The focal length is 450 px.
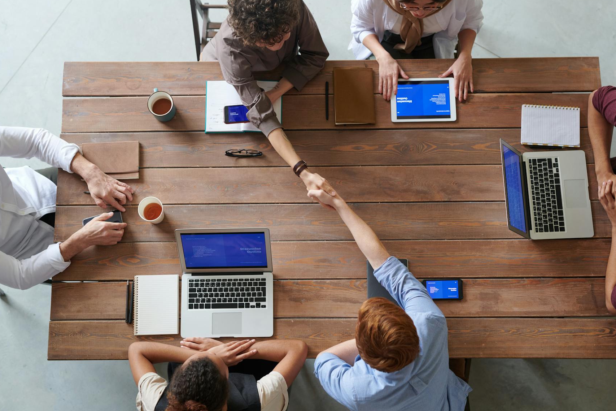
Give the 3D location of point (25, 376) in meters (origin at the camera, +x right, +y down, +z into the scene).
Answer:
(-1.58, 0.95, 2.54)

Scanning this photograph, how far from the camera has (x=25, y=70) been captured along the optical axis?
2975 mm

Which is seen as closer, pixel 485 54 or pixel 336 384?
pixel 336 384

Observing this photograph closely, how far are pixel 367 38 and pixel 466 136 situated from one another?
0.66 metres

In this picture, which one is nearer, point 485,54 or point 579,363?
point 579,363

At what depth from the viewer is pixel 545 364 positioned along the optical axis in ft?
7.99

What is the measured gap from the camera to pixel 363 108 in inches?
77.2

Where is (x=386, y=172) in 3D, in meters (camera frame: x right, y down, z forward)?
(0.33, -0.14, 1.91)

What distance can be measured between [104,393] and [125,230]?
117 centimetres

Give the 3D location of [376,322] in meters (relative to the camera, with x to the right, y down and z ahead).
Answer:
(0.21, 0.36, 1.37)

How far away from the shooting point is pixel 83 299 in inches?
72.0

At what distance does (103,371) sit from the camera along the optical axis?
2.53 meters

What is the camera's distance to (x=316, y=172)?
1.93m

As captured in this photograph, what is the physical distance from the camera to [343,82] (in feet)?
6.57

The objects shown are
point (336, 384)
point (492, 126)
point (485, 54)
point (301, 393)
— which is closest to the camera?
point (336, 384)

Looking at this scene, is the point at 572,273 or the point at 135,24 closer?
the point at 572,273

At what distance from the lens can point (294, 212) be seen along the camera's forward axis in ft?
6.17

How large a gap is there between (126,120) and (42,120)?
1.27m

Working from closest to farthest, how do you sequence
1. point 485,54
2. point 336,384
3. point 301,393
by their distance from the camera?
point 336,384 < point 301,393 < point 485,54

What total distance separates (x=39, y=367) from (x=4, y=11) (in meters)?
2.31

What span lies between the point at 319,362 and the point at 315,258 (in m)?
0.41

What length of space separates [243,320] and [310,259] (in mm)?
357

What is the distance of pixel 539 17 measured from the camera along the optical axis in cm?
297
